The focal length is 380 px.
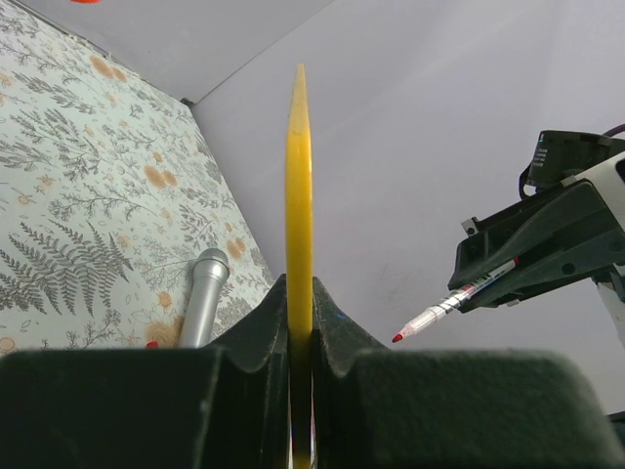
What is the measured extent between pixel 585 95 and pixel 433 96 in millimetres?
253

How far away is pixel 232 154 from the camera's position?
0.859 meters

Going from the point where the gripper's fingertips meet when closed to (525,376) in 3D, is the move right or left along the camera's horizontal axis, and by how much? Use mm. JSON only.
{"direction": "right", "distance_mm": 20}

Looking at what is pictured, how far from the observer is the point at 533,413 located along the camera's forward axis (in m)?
0.031

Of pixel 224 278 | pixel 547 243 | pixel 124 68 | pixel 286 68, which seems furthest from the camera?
pixel 286 68

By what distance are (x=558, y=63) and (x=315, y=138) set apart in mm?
456

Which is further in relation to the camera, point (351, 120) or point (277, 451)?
point (351, 120)

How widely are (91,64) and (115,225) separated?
29.9 centimetres

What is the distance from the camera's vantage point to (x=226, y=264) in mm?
517

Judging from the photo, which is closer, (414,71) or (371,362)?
(371,362)

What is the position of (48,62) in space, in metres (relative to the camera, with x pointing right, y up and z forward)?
(-0.327, 0.224, 0.482)

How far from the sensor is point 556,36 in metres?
0.669

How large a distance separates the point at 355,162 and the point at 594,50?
0.447 m

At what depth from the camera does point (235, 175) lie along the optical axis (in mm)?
853

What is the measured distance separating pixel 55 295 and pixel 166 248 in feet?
0.602

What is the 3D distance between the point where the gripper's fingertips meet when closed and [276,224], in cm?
67.9

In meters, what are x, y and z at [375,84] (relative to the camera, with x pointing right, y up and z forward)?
(0.142, 0.309, 0.768)

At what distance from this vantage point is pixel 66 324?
31.9 centimetres

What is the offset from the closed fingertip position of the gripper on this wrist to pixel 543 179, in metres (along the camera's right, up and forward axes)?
(0.219, 0.072, 0.196)

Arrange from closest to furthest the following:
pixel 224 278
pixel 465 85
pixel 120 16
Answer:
pixel 224 278
pixel 120 16
pixel 465 85

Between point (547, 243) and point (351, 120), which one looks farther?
point (351, 120)

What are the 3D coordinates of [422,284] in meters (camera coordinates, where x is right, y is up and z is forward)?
(0.225, -0.090, 0.734)

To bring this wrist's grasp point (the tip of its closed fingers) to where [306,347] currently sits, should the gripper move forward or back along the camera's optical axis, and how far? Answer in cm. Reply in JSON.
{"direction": "back", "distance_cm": 7.0}

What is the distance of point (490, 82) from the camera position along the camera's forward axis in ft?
2.300

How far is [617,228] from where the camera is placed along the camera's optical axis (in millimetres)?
256

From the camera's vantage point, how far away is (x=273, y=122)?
833 millimetres

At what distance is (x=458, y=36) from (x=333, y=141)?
0.304m
